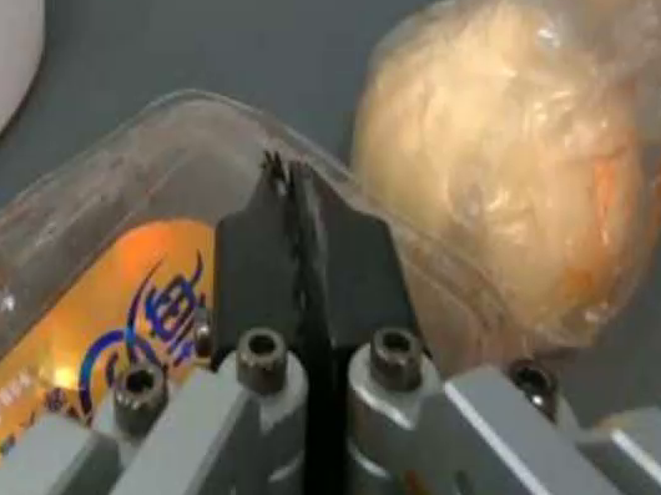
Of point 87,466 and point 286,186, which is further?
point 286,186

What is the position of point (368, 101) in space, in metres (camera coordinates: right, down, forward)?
(0.011, -0.033, 0.181)

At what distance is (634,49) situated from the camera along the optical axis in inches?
6.31

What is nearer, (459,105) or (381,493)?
(381,493)

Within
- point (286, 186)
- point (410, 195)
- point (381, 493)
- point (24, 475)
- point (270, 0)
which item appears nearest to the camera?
point (24, 475)

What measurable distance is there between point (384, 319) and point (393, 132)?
6.8 centimetres

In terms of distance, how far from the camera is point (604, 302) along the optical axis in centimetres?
16.8

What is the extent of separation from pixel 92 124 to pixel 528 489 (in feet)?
0.611

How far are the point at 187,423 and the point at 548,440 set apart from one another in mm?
44

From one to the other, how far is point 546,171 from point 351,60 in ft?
0.382

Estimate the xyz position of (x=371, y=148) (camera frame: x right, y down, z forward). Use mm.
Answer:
(11, -21, 171)

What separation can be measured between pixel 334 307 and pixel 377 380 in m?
0.014

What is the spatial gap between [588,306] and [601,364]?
17 millimetres

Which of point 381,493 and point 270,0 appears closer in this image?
point 381,493

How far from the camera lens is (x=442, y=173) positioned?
157 mm

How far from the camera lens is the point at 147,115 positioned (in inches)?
8.35

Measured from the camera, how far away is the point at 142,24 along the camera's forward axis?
0.253 m

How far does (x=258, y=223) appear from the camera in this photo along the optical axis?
124mm

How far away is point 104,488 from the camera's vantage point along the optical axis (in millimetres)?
76

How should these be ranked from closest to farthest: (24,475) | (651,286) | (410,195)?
1. (24,475)
2. (410,195)
3. (651,286)

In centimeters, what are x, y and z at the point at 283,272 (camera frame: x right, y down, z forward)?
(-0.9, 0.3, 11.5)

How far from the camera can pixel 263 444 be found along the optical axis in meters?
0.090

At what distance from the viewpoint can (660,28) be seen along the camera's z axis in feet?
0.539
